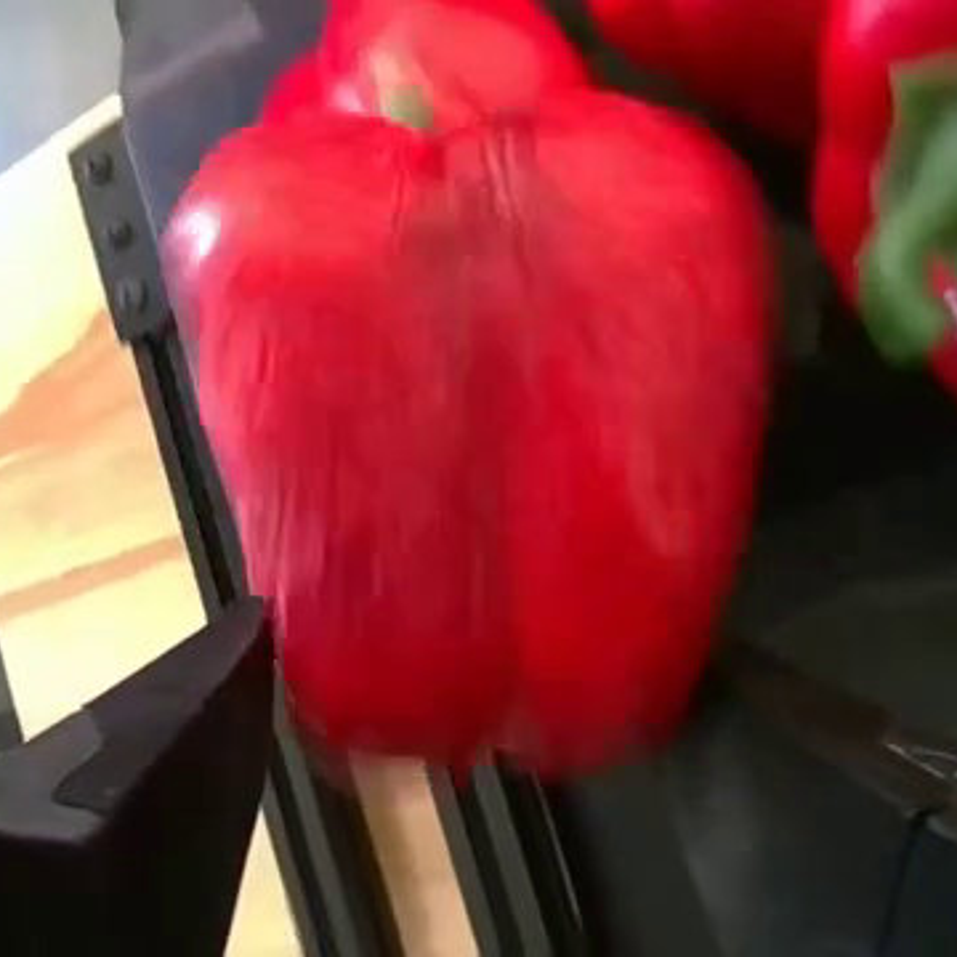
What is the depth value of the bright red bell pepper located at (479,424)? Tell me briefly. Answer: The camera is 3.5 inches from the bright red bell pepper located at (479,424).
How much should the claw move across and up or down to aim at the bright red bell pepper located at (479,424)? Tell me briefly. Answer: Adjust 0.0 inches right and 1.2 inches up.
